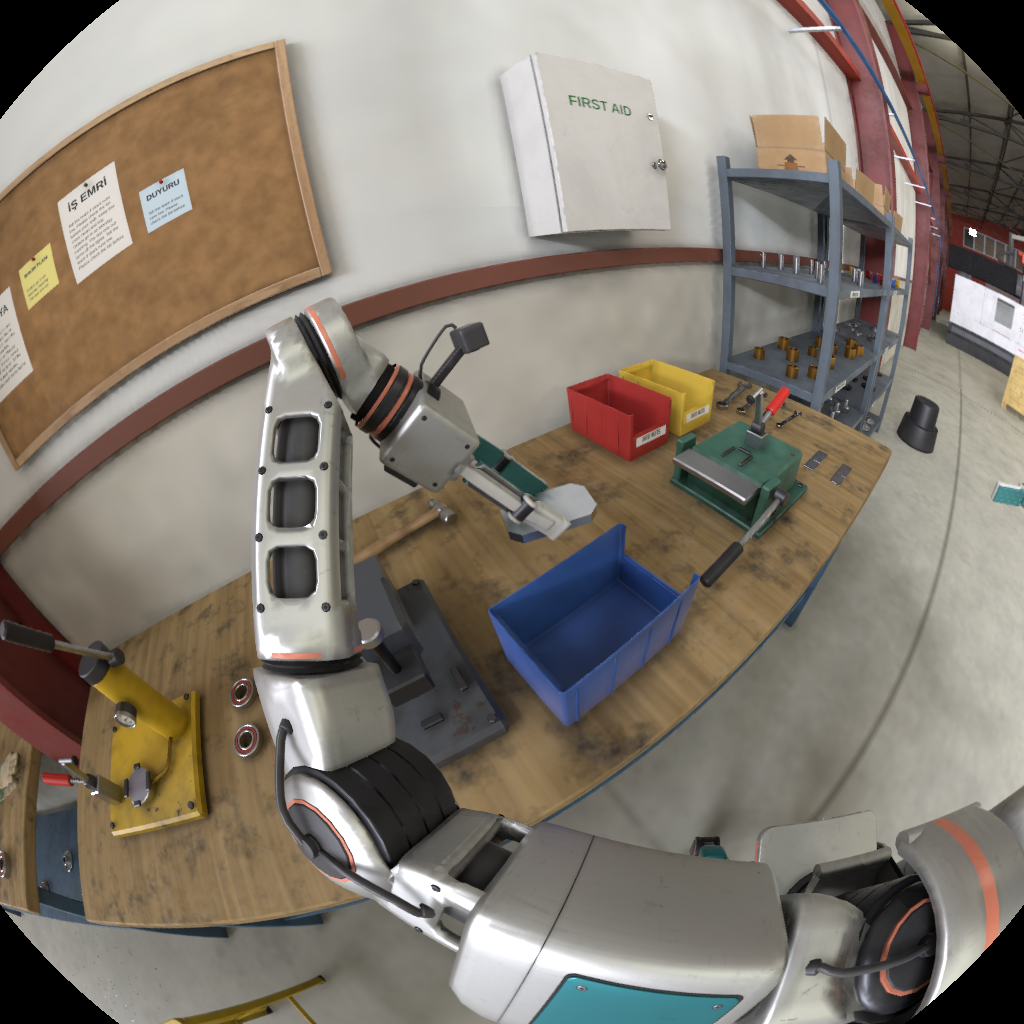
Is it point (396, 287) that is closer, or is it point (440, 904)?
point (440, 904)

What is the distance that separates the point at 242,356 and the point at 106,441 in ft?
1.209

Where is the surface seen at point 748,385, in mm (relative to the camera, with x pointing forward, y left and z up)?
(1124, -817, 437)

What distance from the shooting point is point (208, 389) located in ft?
1.906

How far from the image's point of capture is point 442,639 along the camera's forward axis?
545 millimetres

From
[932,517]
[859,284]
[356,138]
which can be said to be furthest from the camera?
[932,517]

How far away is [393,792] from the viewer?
6.94 inches

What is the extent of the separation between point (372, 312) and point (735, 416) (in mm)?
996

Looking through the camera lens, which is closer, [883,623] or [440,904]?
[440,904]

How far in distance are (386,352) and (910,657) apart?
229.6cm

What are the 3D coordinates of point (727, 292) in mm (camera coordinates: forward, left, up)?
(1120, -793, 808)

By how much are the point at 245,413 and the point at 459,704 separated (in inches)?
27.90

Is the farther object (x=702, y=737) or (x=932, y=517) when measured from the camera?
(x=932, y=517)

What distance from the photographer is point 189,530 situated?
2.310 feet

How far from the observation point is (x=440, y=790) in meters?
0.202

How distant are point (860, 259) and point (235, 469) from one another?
395.5 cm

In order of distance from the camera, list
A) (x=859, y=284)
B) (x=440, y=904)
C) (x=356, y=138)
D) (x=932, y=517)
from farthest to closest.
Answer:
(x=932, y=517) > (x=859, y=284) > (x=356, y=138) > (x=440, y=904)

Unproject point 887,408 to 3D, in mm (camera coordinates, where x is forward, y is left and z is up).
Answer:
(2548, -3835, 1057)

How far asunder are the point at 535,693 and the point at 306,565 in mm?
391

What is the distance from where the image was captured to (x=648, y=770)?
104.9cm

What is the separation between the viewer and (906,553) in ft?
4.526

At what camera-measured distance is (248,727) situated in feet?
1.530

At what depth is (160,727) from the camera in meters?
0.395
